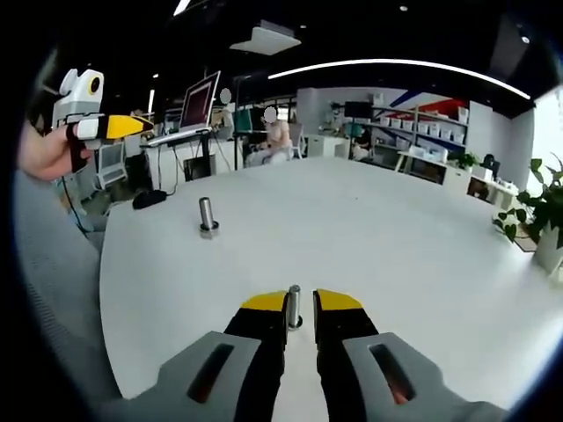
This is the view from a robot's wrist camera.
Quick one: point [301, 312] or point [428, 115], which is farther out from the camera? point [428, 115]
Say the depth of point [418, 211]. In centimeters, please. Digits only. 44.2
Determine whether point [300, 319] is positioned at a distance of less than 9cm from the camera. Answer yes or no. No
Estimate how far from the lens point [396, 118] is. In centimeters, please. Digits only. 353.0
Between point [440, 178] and point [353, 184], which is at greater depth? point [440, 178]
Find the distance between point [353, 184] and point [396, 118]. In centimeters, please. Digits only. 416.2
